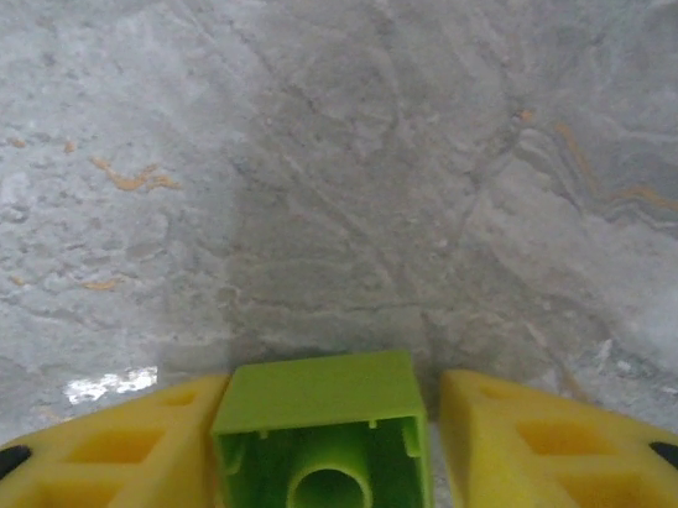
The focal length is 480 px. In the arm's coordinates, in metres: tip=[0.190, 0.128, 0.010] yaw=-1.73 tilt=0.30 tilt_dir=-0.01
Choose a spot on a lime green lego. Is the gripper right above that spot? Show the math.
Lime green lego: at (319, 408)
Where the gripper would land: (338, 394)
Error right in the picture: about -0.002 m
Error up in the picture: about 0.008 m (measured parallel to the ground, though from here the point appears below the landing spot)
Picture right, in the arm's axes = (cos(yaw), sin(yaw)) = (cos(-1.73), sin(-1.73)) = (-0.159, -0.987)
Picture up, in the arm's axes = (-sin(yaw), cos(yaw)) = (0.987, -0.159)
Move = error right * picture right + error up * picture up = -0.002 * (-0.159, -0.987) + 0.008 * (0.987, -0.159) = (0.008, 0.001) m
Goal = tip + move = (0.190, 0.128) + (0.008, 0.001) = (0.198, 0.129) m
Distance to move = sqrt(0.008^2 + 0.001^2) = 0.008 m
Lined up (within 0.02 m)? 0.008 < 0.02, so yes
